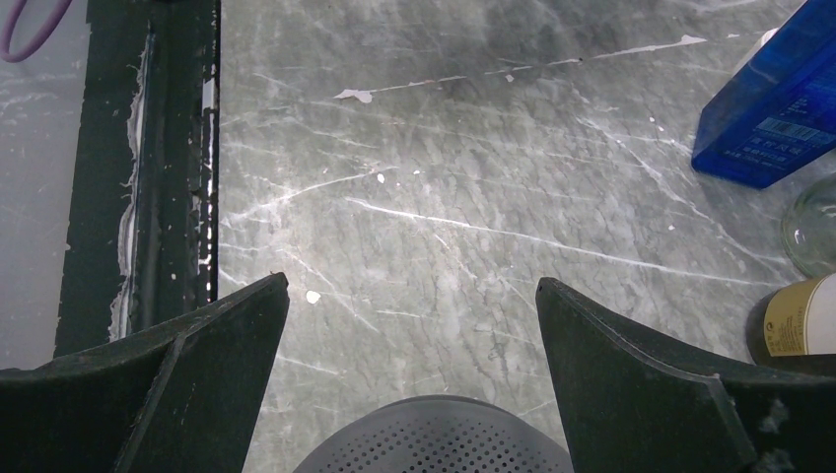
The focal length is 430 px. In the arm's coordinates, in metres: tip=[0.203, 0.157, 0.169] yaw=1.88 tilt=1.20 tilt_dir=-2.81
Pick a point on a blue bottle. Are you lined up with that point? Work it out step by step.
Blue bottle: at (767, 120)
Where the gripper would land if it went straight down: (429, 335)
Gap right in the picture ≈ 0.214 m
Gap up in the picture ≈ 0.123 m
Picture right, in the arm's axes = (cos(yaw), sin(yaw)) = (cos(1.88), sin(1.88)) = (-0.304, 0.953)
Picture up, in the arm's axes = (-sin(yaw), cos(yaw)) = (-0.953, -0.304)
Move = gap right × picture right + gap up × picture up = 0.214 × (-0.304, 0.953) + 0.123 × (-0.953, -0.304) = (-0.182, 0.167) m
Target = tip + move = (0.203, 0.157) + (-0.182, 0.167) = (0.021, 0.324) m
Distance to move = √((-0.182)² + 0.167²) = 0.247 m
Lined up (within 0.02 m)? 0.247 ≥ 0.02, so no
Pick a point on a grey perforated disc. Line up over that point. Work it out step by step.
Grey perforated disc: at (434, 434)
Where the gripper would land if it went straight down: (429, 335)
Gap right in the picture ≈ 0.006 m
Gap up in the picture ≈ -0.057 m
Picture right, in the arm's axes = (cos(yaw), sin(yaw)) = (cos(1.88), sin(1.88)) = (-0.304, 0.953)
Picture up, in the arm's axes = (-sin(yaw), cos(yaw)) = (-0.953, -0.304)
Move = gap right × picture right + gap up × picture up = 0.006 × (-0.304, 0.953) + (-0.057) × (-0.953, -0.304) = (0.052, 0.023) m
Target = tip + move = (0.203, 0.157) + (0.052, 0.023) = (0.255, 0.180) m
Distance to move = √(0.052² + 0.023²) = 0.057 m
Lined up to begin with (within 0.02 m)? 0.057 ≥ 0.02, so no
